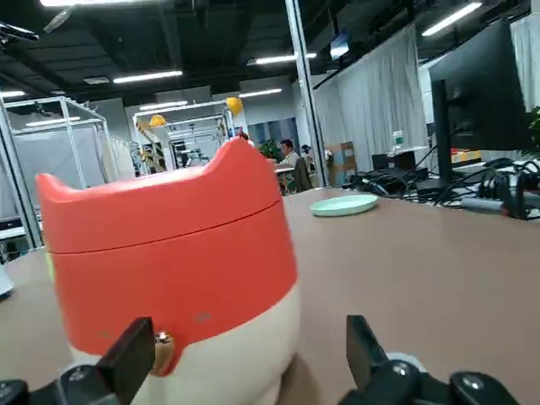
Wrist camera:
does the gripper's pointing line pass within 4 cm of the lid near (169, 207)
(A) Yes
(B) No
B
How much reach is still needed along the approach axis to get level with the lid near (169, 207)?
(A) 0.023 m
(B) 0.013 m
A
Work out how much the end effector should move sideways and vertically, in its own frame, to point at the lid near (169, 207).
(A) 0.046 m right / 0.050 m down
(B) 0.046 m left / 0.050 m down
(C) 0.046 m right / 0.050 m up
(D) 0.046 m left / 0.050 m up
D
